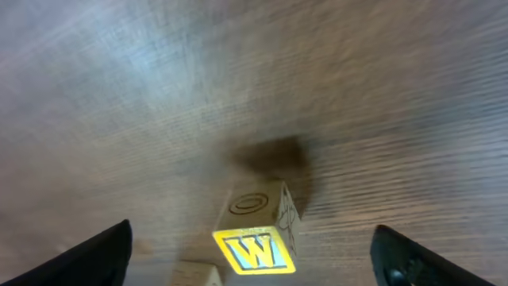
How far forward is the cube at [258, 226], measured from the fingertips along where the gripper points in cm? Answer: 0.7
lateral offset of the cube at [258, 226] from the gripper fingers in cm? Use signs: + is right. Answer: 0.3
